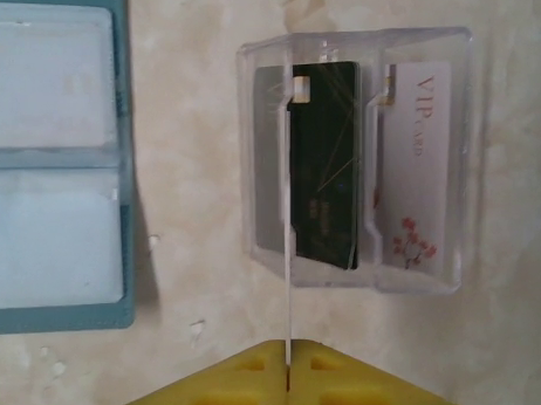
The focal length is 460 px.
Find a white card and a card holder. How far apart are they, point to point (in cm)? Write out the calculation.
White card: pixel (412, 130), depth ≈ 18.2 cm
Card holder: pixel (412, 69), depth ≈ 17.8 cm
Offset across the image ≈ 2.3 cm
Depth offset = 18.2 − 17.8 = 0.4 cm
Total distance = √(offset across the image² + depth offset²) = √(2.3² + 0.4²) = 2.3 cm
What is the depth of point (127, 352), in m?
0.24
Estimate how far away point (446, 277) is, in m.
0.18
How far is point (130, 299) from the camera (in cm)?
21.4
